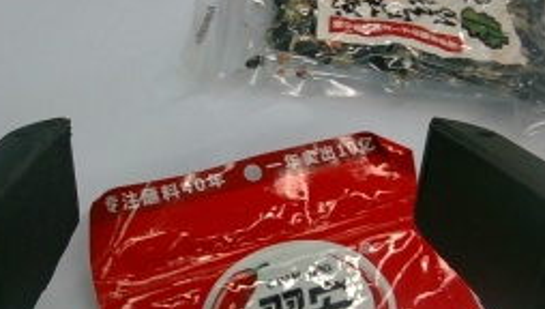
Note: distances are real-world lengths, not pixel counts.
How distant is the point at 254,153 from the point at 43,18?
0.156 metres

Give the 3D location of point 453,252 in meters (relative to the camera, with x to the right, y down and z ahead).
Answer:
(0.036, 0.020, 0.099)

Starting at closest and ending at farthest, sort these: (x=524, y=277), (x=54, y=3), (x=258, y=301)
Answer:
(x=524, y=277) → (x=258, y=301) → (x=54, y=3)

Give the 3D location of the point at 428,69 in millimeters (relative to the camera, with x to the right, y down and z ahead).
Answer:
(84, -46, 267)

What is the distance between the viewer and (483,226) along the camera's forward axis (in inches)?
3.57

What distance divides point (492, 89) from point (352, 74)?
0.248ft

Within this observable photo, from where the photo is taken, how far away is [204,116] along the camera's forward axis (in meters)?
0.247

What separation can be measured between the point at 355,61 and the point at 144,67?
117 millimetres

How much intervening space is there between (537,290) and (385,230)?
14.0cm

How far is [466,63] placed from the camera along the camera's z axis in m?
0.273

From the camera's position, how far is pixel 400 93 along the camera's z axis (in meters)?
0.277

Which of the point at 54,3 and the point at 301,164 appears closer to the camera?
the point at 301,164

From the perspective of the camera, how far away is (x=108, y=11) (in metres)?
0.281

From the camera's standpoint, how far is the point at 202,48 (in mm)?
268

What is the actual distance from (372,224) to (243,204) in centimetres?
6.0

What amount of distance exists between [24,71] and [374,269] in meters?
0.209

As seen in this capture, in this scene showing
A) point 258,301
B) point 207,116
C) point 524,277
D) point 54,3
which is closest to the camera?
point 524,277

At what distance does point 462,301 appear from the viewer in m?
0.212

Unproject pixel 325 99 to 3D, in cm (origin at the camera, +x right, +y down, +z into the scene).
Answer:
(2.8, -3.0, 26.6)

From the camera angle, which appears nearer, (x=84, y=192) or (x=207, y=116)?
(x=84, y=192)

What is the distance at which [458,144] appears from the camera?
0.097 metres

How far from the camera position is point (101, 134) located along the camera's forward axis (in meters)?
0.231

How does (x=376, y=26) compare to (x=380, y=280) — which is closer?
(x=380, y=280)
